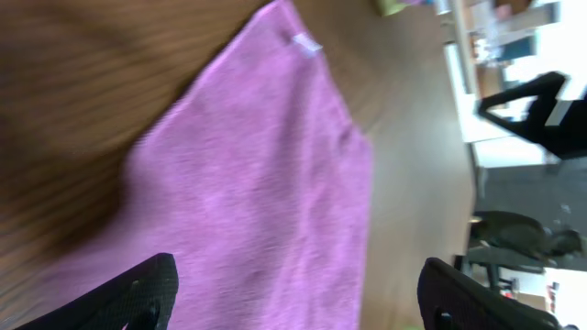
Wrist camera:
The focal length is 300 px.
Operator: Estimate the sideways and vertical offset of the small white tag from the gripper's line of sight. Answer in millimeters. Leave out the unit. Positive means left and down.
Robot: [-15, -51]
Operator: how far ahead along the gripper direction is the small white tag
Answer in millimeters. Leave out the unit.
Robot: 206
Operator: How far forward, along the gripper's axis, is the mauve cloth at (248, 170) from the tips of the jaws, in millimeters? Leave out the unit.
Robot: 107
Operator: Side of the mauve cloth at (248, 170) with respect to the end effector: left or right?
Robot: left
